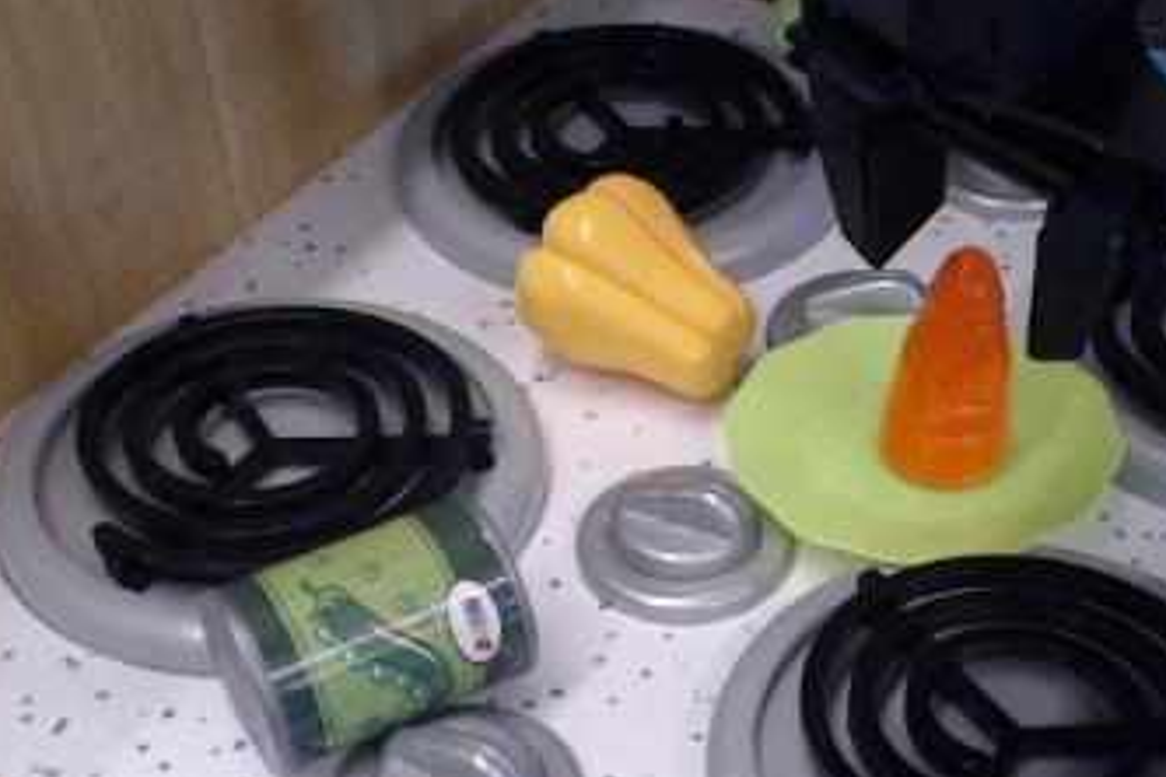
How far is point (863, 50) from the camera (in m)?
0.440
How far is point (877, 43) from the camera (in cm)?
44.0
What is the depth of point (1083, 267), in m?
0.427
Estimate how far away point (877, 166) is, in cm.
46.0
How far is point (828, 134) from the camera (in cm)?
45.3
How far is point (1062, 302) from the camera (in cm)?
44.0
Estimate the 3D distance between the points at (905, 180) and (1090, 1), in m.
0.074
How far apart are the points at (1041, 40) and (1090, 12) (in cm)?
1.7
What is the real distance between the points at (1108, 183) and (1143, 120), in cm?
1.5
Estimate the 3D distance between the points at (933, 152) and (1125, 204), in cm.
7.4
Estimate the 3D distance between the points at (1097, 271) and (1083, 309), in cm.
1.4
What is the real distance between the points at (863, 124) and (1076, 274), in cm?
5.7
